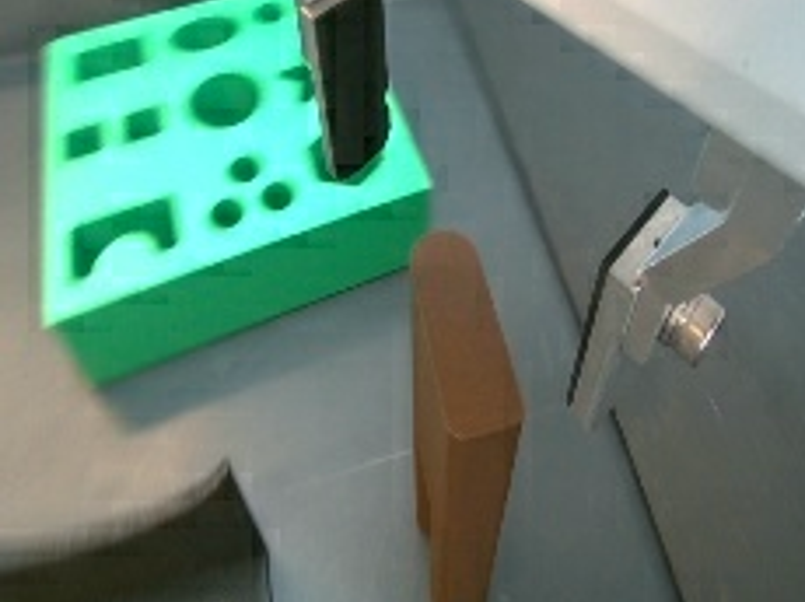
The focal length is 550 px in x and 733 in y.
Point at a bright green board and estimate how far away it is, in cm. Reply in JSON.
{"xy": [190, 201], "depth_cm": 34.1}
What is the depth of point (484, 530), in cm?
19.8
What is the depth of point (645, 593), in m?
0.286
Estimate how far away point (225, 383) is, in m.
0.341
